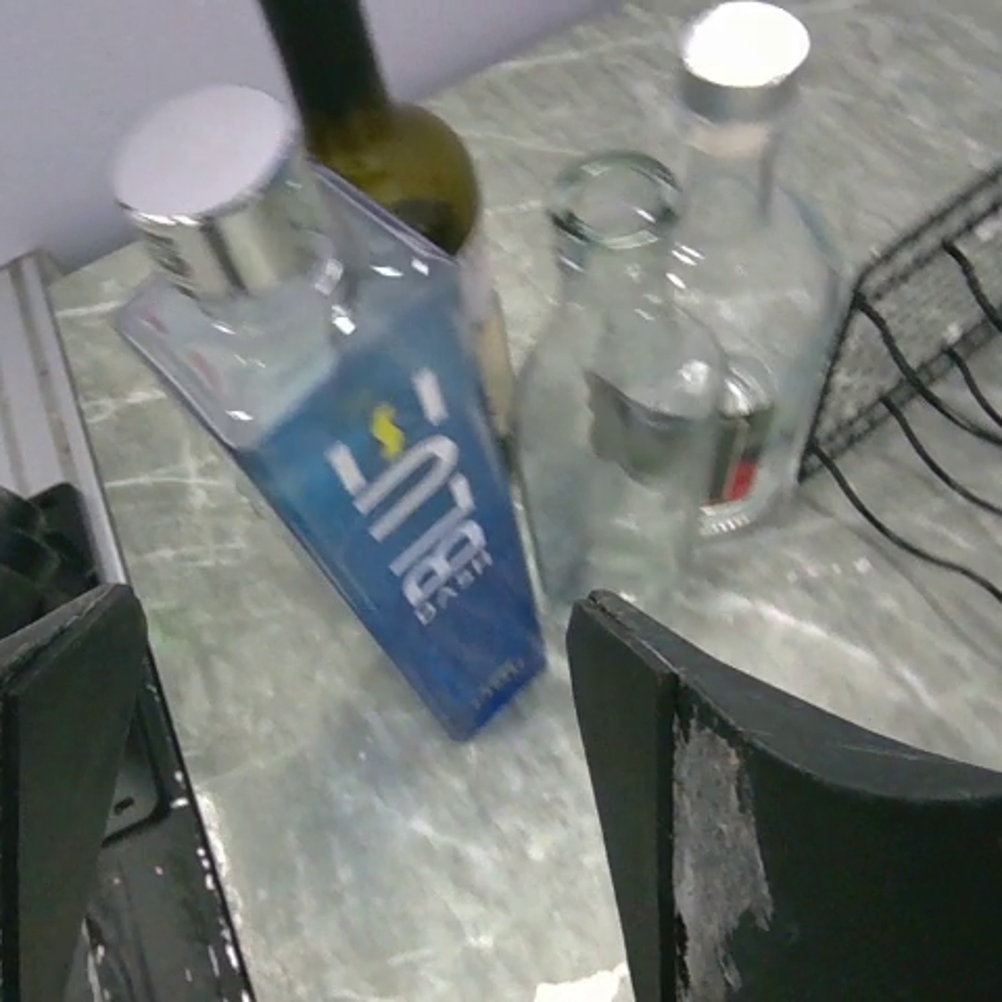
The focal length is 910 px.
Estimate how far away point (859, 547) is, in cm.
41.1
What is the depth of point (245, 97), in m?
0.162
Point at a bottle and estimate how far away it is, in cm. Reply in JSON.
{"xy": [291, 322], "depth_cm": 17.4}
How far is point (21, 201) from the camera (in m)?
0.586
